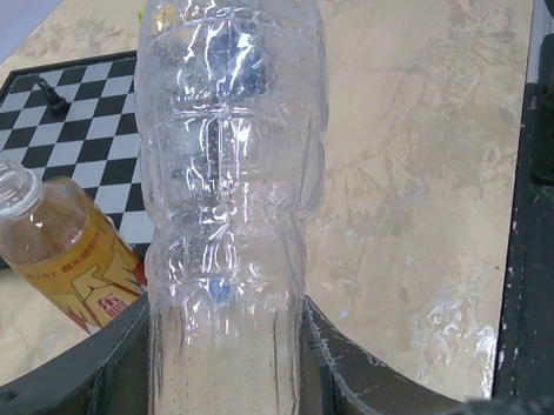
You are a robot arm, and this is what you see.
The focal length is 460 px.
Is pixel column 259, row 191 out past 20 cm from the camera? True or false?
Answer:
False.
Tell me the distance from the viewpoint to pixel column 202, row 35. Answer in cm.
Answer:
12.0 cm.
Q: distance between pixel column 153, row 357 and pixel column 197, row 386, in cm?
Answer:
1.6 cm.
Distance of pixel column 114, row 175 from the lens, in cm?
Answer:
45.8 cm.
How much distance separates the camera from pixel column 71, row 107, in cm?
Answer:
54.2 cm.
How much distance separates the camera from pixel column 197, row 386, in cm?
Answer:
9.9 cm.
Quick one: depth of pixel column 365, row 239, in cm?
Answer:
39.4 cm.
